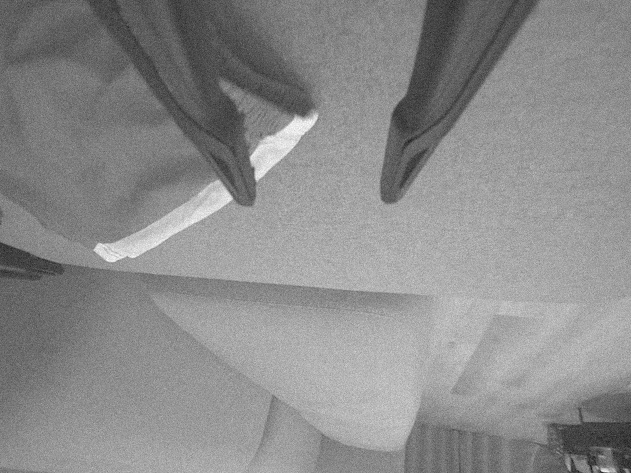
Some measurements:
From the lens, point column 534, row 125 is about 17 cm away.
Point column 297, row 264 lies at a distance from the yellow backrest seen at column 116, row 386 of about 59 cm.
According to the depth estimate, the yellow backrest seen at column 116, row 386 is 67 cm from the camera.
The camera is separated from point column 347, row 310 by 53 cm.
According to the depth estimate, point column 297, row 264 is 35 cm from the camera.
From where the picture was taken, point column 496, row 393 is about 192 cm away.
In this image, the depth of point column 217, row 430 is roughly 108 cm.
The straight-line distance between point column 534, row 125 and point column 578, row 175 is 5 cm.
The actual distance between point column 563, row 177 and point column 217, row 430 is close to 121 cm.
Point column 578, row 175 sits 19 cm from the camera.
